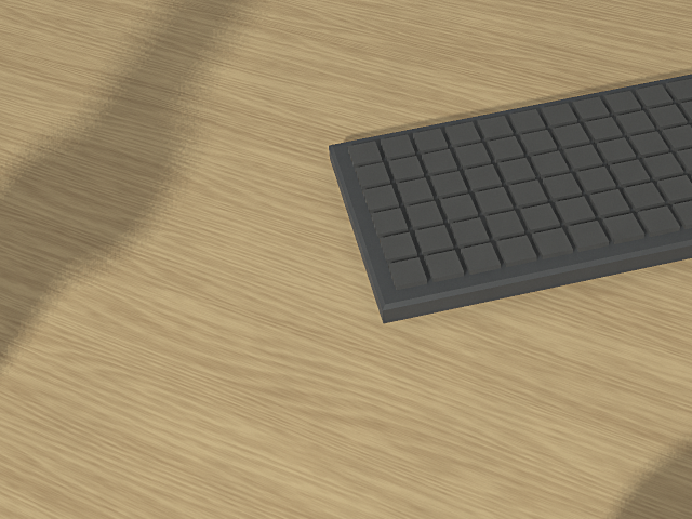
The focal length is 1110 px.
<question>What depth does the camera see the keyboard at (573, 188) at?
(A) 37.6 centimetres
(B) 93.2 centimetres
(C) 59.2 centimetres
(D) 23.9 centimetres</question>
<answer>(C) 59.2 centimetres</answer>
<question>So how far away from us is point (659, 215) in this picture?
(A) 26.6 centimetres
(B) 57.4 centimetres</question>
<answer>(B) 57.4 centimetres</answer>
<question>Camera distance of point (274, 27)?
(A) 18.5 centimetres
(B) 29.4 centimetres
(C) 74.4 centimetres
(D) 46.8 centimetres</question>
<answer>(C) 74.4 centimetres</answer>
<question>i need the depth for point (411, 306)
(A) 33.7 centimetres
(B) 55.1 centimetres
(C) 90.0 centimetres
(D) 146.9 centimetres</question>
<answer>(B) 55.1 centimetres</answer>
<question>Checking: how far is point (668, 103) from my camera right now?
(A) 41.0 centimetres
(B) 63.7 centimetres</question>
<answer>(B) 63.7 centimetres</answer>
<question>Which is nearer in depth, point (361, 212) or point (74, 463)?
(A) point (74, 463)
(B) point (361, 212)</question>
<answer>(A) point (74, 463)</answer>
<question>distance camera point (508, 265)
(A) 34.4 centimetres
(B) 21.1 centimetres
(C) 56.0 centimetres
(D) 91.0 centimetres</question>
<answer>(C) 56.0 centimetres</answer>
<question>how far is it the keyboard at (573, 188) to point (361, 212)
(A) 17.9 centimetres
(B) 11.3 centimetres
(C) 28.3 centimetres</question>
<answer>(B) 11.3 centimetres</answer>
